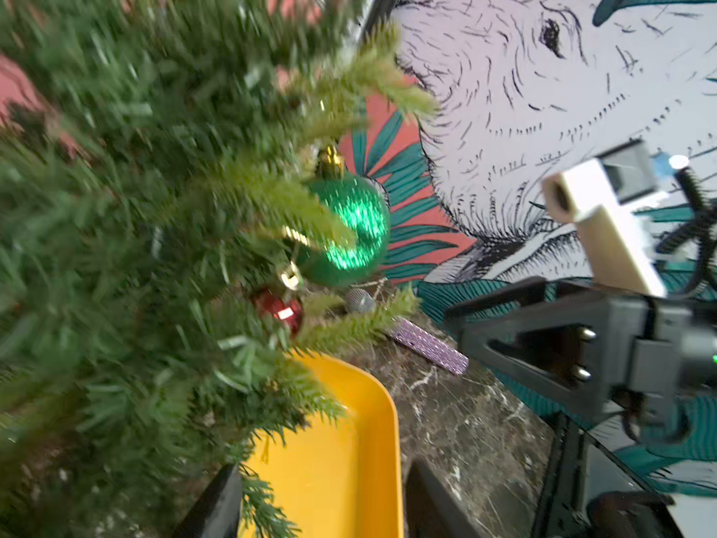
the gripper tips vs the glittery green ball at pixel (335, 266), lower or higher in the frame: lower
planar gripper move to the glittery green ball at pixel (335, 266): right 0.6 cm, then up 2.4 cm
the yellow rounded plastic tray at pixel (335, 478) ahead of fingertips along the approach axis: 19.5 cm
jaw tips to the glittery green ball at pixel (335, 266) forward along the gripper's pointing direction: 8.7 cm
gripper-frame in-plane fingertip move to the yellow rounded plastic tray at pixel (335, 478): right 1.6 cm, then down 27.3 cm
